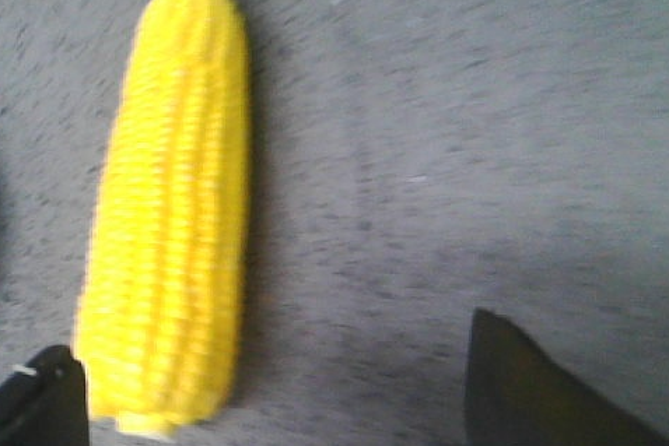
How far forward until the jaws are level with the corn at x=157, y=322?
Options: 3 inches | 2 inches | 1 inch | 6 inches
3 inches
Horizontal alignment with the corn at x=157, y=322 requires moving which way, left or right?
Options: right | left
left
